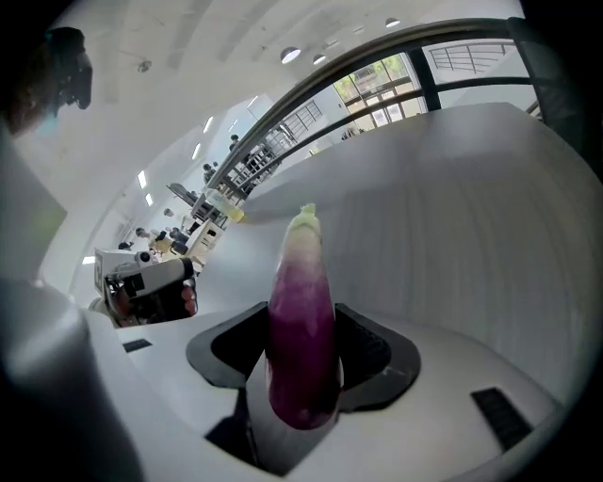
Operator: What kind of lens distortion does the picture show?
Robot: Strong fisheye curving, with dark corners
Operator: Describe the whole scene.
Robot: A wide, round-edged view shows a purple and pale eggplant held between the dark jaws of a gripper, above a smooth grey surface. Behind it is a dark railing, with a bright indoor space and windows beyond. Another device, with some fingers showing beside it, is at the left.
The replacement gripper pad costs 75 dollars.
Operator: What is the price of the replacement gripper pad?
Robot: 75 dollars
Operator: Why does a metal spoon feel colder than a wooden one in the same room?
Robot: Metal conducts heat away from your hand faster than wood does.
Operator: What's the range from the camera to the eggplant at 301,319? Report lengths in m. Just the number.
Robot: 0.08
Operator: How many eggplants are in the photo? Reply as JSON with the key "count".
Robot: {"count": 1}
